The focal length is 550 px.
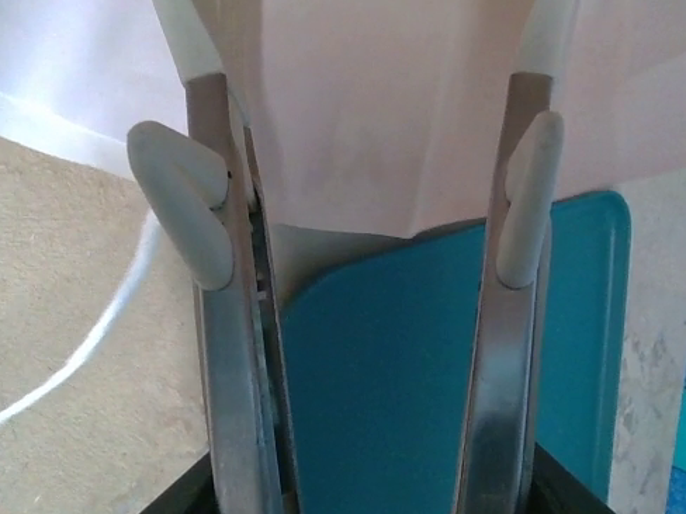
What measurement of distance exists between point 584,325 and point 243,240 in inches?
13.53

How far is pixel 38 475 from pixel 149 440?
0.125ft

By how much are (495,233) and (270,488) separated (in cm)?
4.7

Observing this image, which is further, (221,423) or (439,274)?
(439,274)

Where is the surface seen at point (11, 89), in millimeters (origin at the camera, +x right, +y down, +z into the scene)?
(-98, -49, 167)

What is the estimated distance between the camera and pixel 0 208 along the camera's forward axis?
0.171 meters

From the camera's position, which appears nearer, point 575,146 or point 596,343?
point 575,146

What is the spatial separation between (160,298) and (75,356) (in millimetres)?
34

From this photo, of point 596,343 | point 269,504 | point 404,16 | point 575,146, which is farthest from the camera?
point 596,343

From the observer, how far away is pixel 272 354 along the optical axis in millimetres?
78

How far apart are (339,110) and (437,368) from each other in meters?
0.143

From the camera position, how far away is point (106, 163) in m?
0.186

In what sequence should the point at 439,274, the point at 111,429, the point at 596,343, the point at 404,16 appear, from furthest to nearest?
the point at 596,343, the point at 439,274, the point at 404,16, the point at 111,429

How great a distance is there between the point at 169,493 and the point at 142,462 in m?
0.158

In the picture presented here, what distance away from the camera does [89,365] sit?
0.195 m

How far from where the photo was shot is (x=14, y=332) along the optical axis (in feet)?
0.590

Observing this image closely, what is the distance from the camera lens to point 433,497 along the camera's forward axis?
12.22 inches

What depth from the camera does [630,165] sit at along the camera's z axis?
0.372 meters

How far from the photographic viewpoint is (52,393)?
0.190 metres

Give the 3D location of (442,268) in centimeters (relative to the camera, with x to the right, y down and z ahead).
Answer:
(5.0, 0.6, 27.8)

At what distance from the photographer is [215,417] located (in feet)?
0.246

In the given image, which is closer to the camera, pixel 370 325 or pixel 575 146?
pixel 370 325

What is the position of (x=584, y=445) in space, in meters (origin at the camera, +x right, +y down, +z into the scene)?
(0.184, 0.144, 0.405)
